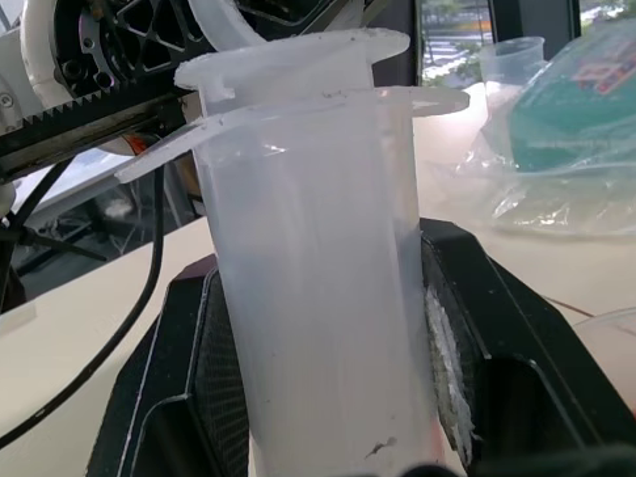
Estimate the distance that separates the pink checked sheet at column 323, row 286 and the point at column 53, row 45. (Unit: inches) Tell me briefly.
I don't see the pink checked sheet anywhere in the frame.
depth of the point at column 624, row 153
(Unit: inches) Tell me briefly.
16 inches, roughly.
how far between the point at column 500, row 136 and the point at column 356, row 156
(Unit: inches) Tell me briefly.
Estimated: 17 inches.
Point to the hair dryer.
No hair dryer in view, so I can't say.
